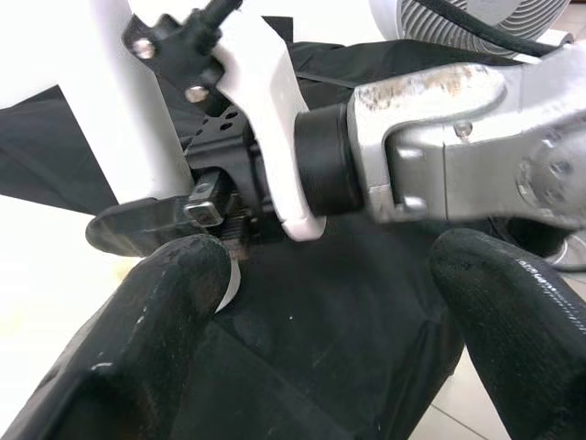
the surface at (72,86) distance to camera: 13.5 centimeters.
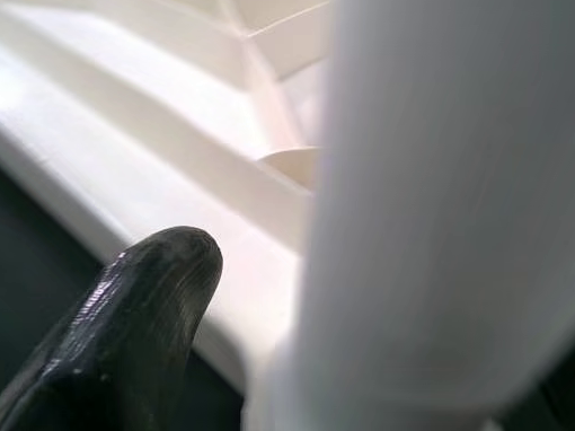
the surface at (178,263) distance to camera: 8.1 centimeters.
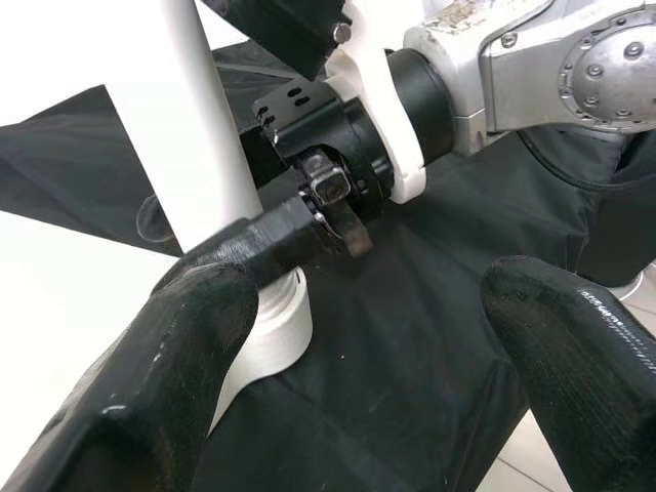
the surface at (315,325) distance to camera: 25.7 centimeters.
